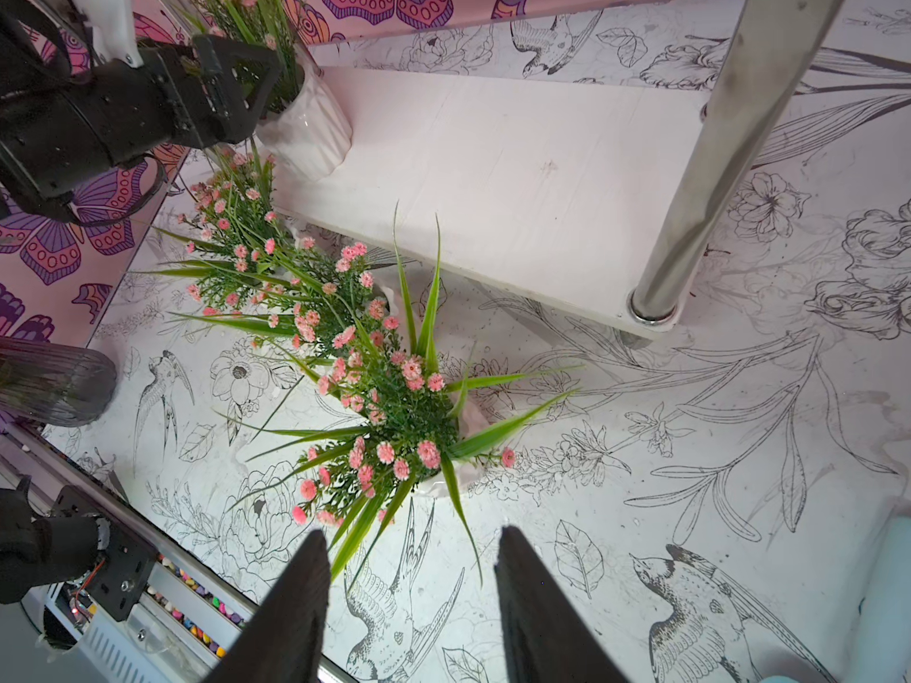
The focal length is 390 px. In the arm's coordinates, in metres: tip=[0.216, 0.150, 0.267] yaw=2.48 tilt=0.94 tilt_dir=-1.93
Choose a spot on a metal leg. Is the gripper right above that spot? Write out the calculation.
Metal leg: at (783, 25)
Where the gripper would land: (530, 527)
Error right in the picture ~ 0.112 m
Error up in the picture ~ 0.129 m
Picture right, in the arm's axes = (cos(yaw), sin(yaw)) = (cos(2.48), sin(2.48)) = (-0.789, 0.614)
Picture up, in the arm's axes = (-sin(yaw), cos(yaw)) = (-0.614, -0.789)
Move = error right * picture right + error up * picture up = 0.112 * (-0.789, 0.614) + 0.129 * (-0.614, -0.789) = (-0.168, -0.033) m
Goal = tip + move = (0.216, 0.150) + (-0.168, -0.033) = (0.048, 0.117) m
Length of the move = sqrt((-0.168)**2 + (-0.033)**2) = 0.171 m
Lined up (within 0.02 m)? 0.171 >= 0.02, so no
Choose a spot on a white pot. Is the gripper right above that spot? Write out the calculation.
White pot: at (307, 135)
Where the gripper would land: (530, 527)
Error right in the picture ~ -0.174 m
Error up in the picture ~ 0.345 m
Picture right, in the arm's axes = (cos(yaw), sin(yaw)) = (cos(2.48), sin(2.48)) = (-0.789, 0.614)
Picture up, in the arm's axes = (-sin(yaw), cos(yaw)) = (-0.614, -0.789)
Move = error right * picture right + error up * picture up = -0.174 * (-0.789, 0.614) + 0.345 * (-0.614, -0.789) = (-0.075, -0.379) m
Goal = tip + move = (0.216, 0.150) + (-0.075, -0.379) = (0.141, -0.229) m
Length of the move = sqrt((-0.075)**2 + (-0.379)**2) = 0.386 m
Lined up (within 0.02 m)? 0.386 >= 0.02, so no
